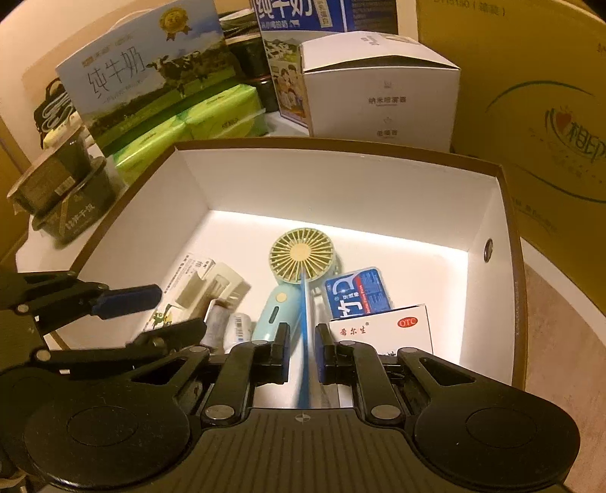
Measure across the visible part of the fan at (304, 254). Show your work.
Real size ~ 6.2 cm
Opposite edges: (269, 259), (334, 251)
Size in the image = sqrt((334 - 269)**2 + (259 - 251)**2) = 65 px
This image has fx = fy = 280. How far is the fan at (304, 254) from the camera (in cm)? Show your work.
Depth = focal length * real size / size in the image = 280 * 6.2 / 65 = 26.7 cm
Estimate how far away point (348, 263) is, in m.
0.287
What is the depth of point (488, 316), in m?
0.171
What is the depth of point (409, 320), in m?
0.166
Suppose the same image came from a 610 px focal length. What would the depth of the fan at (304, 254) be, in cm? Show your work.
Depth = focal length * real size / size in the image = 610 * 6.2 / 65 = 58.2 cm
